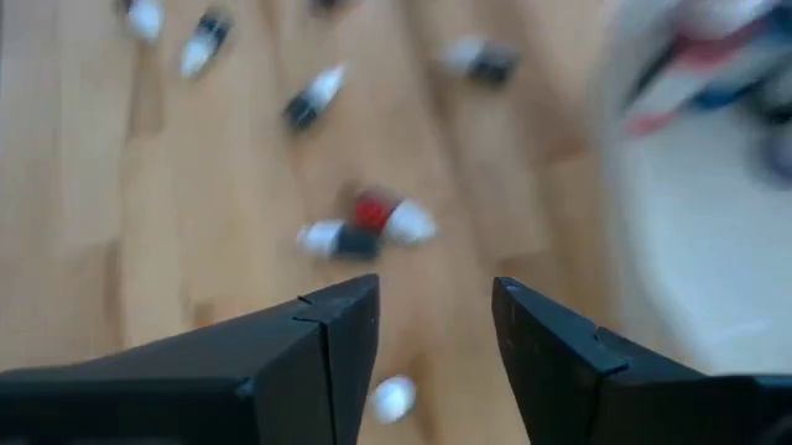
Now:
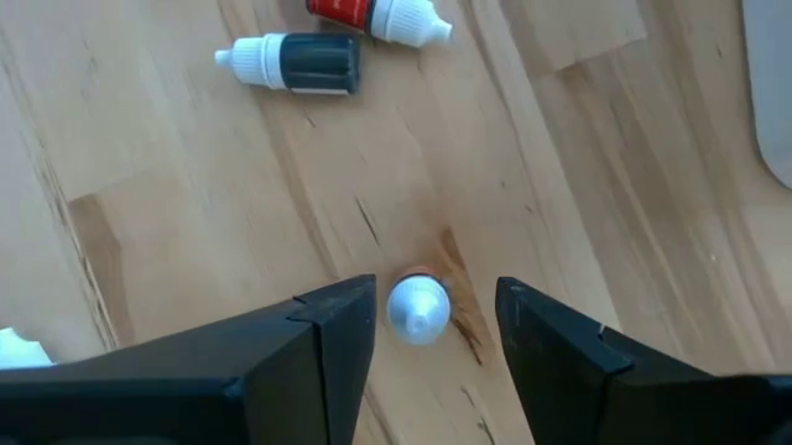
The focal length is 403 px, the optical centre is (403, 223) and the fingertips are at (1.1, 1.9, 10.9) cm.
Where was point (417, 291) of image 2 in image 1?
[392, 388]
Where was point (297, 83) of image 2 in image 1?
[341, 257]
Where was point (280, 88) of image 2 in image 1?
[331, 255]
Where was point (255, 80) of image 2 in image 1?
[316, 252]
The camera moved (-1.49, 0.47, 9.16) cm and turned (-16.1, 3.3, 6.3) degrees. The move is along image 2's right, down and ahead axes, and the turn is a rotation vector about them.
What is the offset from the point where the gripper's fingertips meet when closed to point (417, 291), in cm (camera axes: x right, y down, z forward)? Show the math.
Same point in image 1: (392, 388)
Lens distortion: small
Corrected for the turn = (392, 388) rotated by (16.1, -3.3, -6.3) degrees = (381, 268)
Disparity in x = 381 − 417 = -36 px
Pixels from centre = 381 − 403 = -22 px
Depth = (focal length × move right − pixels from centre × move ahead) / disparity = (403 × (-1.49) − (-22) × 9.16) / (-36) = (-600.47 − (-201.52)) / (-36) = -398.95 / (-36) = 11.1 cm
Right of the camera = (x − centre x) × depth / focal length = (417 − 403) × 11.1 / 403 = 0.4 cm
Down from the camera = (y − centre y) × depth / focal length = (291 − 223) × 11.1 / 403 = 1.9 cm
Offset = (right, down, depth) − fingertips = (0.4, 1.9, 11.1) − (1.1, 1.9, 10.9) = (-0.7, 0.0, 0.2) cm
Between the fingers? yes
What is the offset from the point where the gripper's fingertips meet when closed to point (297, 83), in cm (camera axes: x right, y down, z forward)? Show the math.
Same point in image 1: (341, 257)
Lens distortion: small
Corrected for the turn = (341, 257) rotated by (16.1, -3.3, -6.3) degrees = (314, 151)
Disparity in y = 151 − 83 = 68 px
Pixels from centre = 151 − 223 = -72 px
Depth = (focal length × move down − pixels from centre × move ahead) / disparity = (403 × 0.47 − (-72) × 9.16) / 68 = (189.41 − (-659.52)) / 68 = 848.93 / 68 = 12.5 cm
Right of the camera = (x − centre x) × depth / focal length = (297 − 403) × 12.5 / 403 = -3.3 cm
Down from the camera = (y − centre y) × depth / focal length = (83 − 223) × 12.5 / 403 = -4.3 cm
Offset = (right, down, depth) − fingertips = (-3.3, -4.3, 12.5) − (1.1, 1.9, 10.9) = (-4.4, -6.2, 1.6) cm
Between the fingers? no
